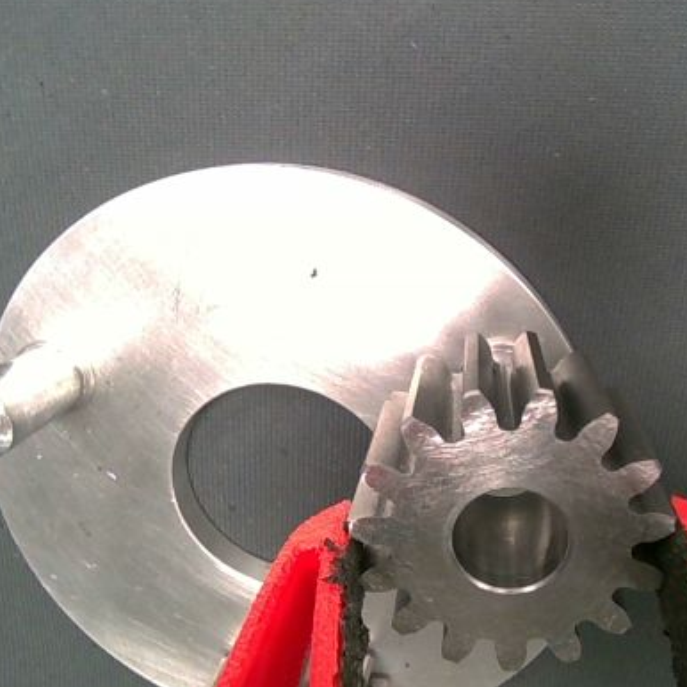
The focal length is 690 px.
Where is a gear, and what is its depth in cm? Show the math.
Pixel: (525, 531)
Endpoints: (411, 384), (581, 622)
Apparent span = √((581 − 411)² + (622 − 384)²) = 292 px
Actual span ≈ 3.8 cm
Depth = focal length × actual span ÷ apparent span = 690 × 3.8 ÷ 292 = 9.0 cm
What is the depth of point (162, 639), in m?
0.160
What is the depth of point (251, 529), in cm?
15.4
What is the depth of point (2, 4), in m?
0.125
